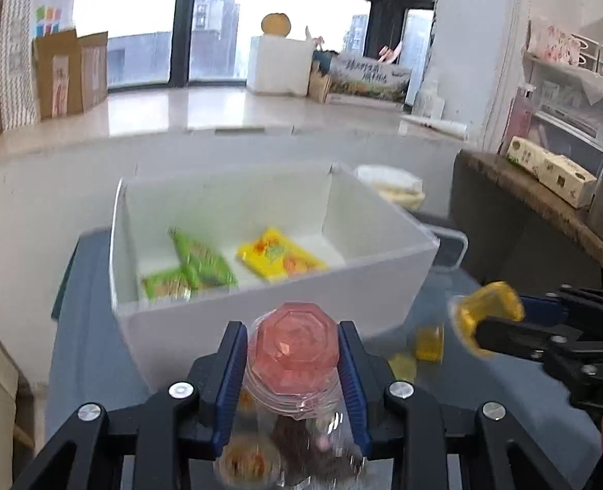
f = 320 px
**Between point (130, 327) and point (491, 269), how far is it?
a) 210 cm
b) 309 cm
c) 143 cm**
c

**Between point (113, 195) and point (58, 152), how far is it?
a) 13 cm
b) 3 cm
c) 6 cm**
a

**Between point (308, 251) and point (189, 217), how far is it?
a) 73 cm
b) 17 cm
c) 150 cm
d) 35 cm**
b

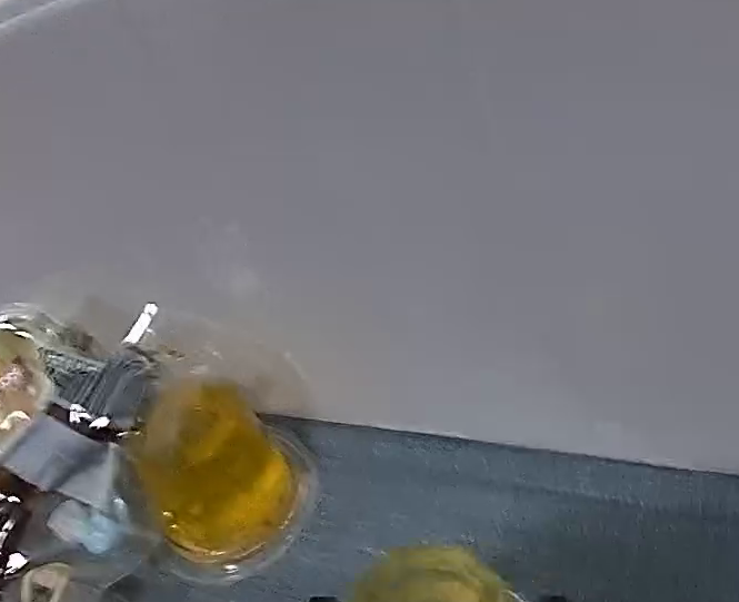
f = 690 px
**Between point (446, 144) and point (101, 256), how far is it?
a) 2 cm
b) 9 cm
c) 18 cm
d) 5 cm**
b

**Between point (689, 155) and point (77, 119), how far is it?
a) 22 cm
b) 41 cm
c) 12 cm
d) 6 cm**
c

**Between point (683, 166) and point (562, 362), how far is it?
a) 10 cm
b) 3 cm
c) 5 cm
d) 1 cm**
c

